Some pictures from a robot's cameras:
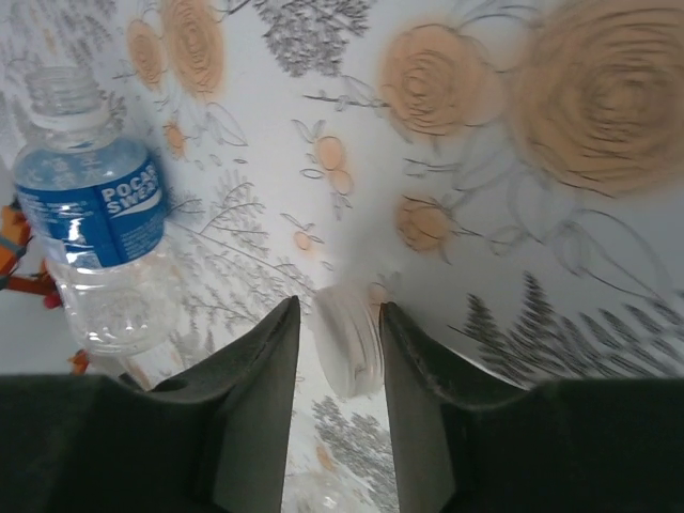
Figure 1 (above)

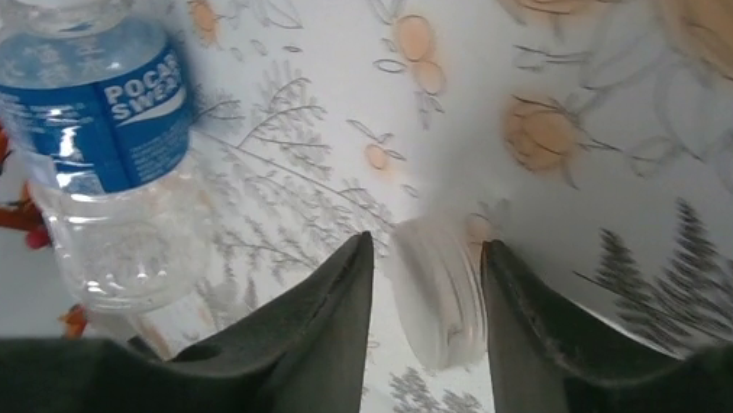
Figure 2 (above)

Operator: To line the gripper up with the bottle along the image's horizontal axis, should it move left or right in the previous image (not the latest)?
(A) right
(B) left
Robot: (B) left
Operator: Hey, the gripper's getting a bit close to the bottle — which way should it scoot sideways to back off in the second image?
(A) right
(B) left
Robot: (A) right
